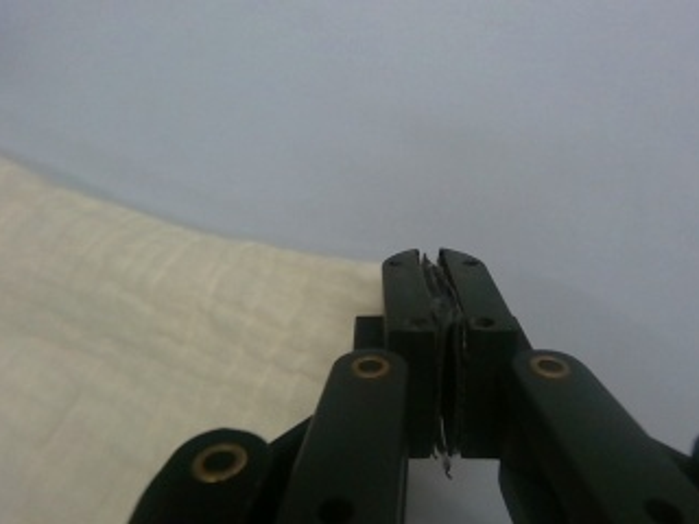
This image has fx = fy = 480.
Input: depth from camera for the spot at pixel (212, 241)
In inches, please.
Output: 6.4 inches
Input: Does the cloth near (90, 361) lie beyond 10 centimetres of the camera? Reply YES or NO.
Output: YES
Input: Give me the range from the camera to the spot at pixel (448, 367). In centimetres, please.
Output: 8.2 centimetres
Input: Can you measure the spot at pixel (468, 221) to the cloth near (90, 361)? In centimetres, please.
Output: 12.4 centimetres
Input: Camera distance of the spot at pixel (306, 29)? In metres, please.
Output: 0.213 metres
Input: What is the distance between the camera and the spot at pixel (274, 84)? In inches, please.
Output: 7.8 inches
